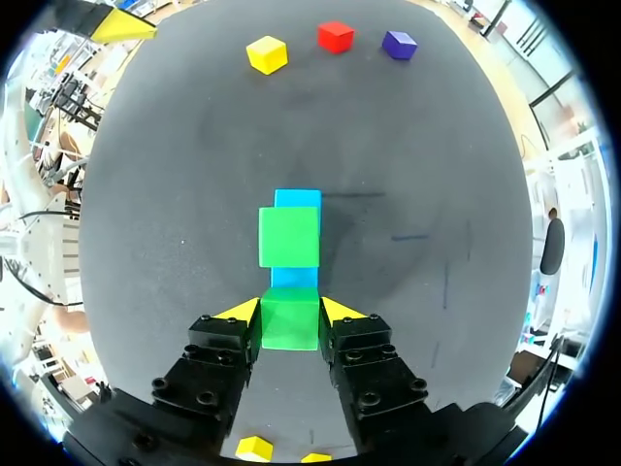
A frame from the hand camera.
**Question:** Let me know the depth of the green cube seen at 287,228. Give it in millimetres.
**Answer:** 100 millimetres

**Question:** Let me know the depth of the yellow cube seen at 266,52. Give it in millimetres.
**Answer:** 143 millimetres

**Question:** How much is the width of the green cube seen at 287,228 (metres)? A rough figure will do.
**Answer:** 0.03 metres

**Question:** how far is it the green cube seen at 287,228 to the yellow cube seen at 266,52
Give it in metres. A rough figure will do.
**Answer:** 0.17 metres

